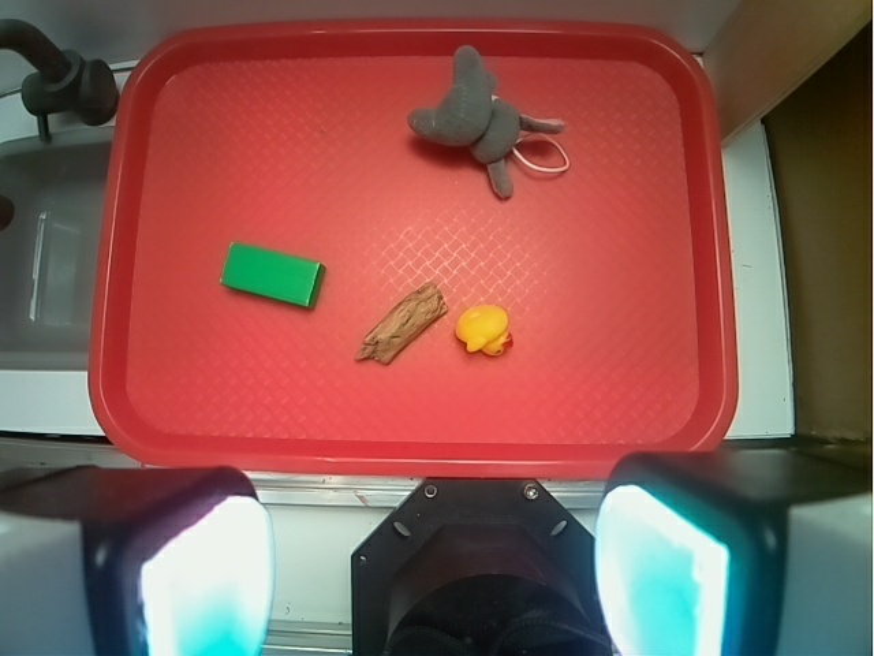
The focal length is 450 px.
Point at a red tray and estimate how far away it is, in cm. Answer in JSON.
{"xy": [410, 444], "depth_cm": 29.0}
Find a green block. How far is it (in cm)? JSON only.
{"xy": [275, 275], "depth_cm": 29.1}
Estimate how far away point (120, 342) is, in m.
0.30
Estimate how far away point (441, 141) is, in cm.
28.6
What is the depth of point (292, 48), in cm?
31.2
